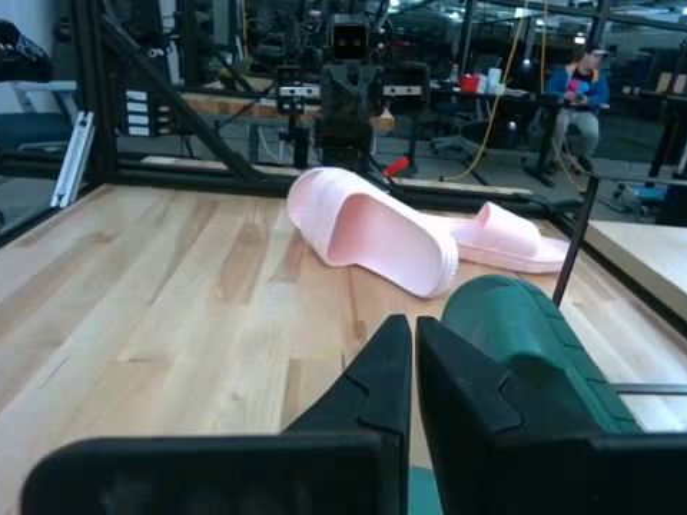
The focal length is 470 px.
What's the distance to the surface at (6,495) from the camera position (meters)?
0.260
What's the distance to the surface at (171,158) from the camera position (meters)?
0.878
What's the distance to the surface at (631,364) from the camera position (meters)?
0.410
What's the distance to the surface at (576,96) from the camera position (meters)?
4.010
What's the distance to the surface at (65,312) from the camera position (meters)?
0.420
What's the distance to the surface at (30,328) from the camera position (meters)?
0.395
